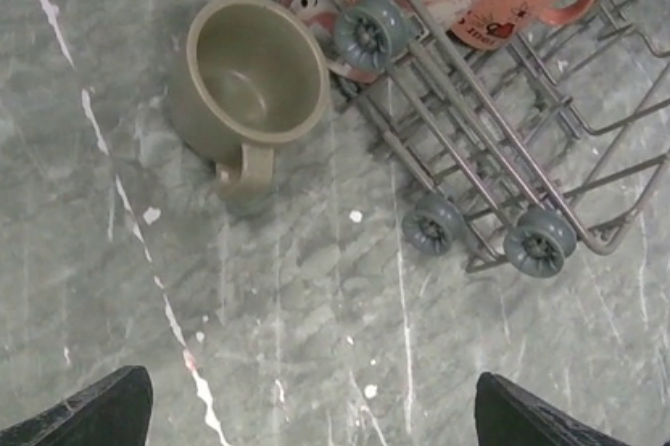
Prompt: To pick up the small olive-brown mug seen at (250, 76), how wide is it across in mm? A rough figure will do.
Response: approximately 58 millimeters

